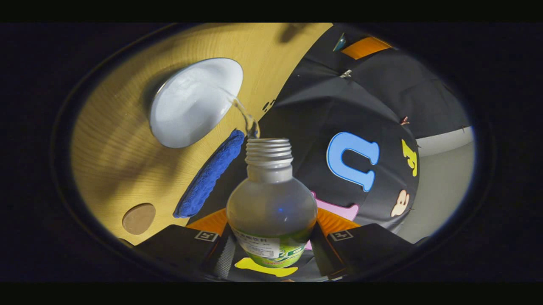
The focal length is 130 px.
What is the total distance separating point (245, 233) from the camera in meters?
0.077

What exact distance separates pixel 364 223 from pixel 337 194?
0.847 ft

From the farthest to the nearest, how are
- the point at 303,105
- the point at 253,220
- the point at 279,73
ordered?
the point at 303,105
the point at 279,73
the point at 253,220

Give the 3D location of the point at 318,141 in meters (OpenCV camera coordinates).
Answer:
(0.190, -0.097, 0.489)

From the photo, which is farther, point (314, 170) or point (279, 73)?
point (314, 170)

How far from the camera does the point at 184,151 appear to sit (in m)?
0.165

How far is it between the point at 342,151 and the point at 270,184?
47.0 centimetres

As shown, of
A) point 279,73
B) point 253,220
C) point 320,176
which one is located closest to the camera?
point 253,220

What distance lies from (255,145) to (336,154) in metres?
0.457

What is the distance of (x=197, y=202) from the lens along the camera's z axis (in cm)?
26.3

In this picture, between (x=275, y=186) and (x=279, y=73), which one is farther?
(x=279, y=73)

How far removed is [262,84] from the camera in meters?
0.274

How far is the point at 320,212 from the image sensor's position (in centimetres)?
11.2

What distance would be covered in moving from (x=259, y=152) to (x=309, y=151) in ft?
1.404

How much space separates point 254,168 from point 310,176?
15.67 inches

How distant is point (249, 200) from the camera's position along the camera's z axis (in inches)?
3.20

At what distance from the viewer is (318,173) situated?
0.451 meters

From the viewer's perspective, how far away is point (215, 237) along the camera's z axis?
65 mm

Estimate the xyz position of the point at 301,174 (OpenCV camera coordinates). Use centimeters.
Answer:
(10.6, 4.7, 45.4)

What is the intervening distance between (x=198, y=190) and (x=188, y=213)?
0.077 metres

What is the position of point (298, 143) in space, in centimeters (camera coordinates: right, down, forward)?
(10.5, -8.7, 49.6)

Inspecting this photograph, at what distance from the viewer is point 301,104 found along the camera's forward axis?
0.567 meters
